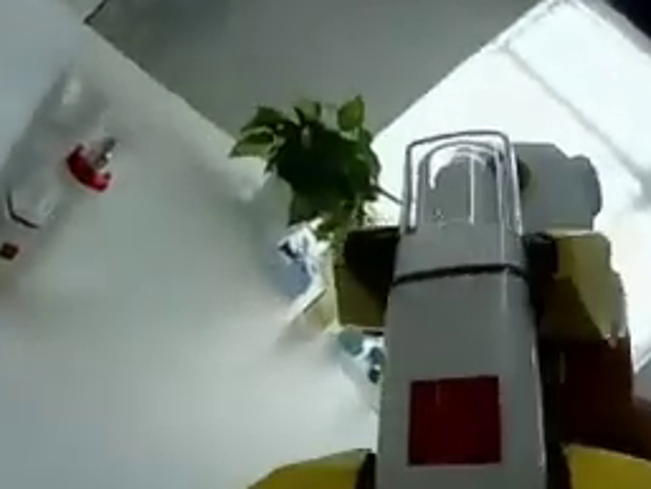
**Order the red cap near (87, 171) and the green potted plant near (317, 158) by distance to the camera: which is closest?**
the red cap

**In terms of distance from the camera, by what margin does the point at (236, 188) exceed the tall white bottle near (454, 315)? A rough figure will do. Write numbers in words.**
one hundred twenty-six centimetres

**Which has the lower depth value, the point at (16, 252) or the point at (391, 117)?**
the point at (16, 252)

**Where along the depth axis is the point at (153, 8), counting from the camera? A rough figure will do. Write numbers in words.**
three hundred twenty-six centimetres

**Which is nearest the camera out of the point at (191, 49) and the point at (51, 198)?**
the point at (51, 198)

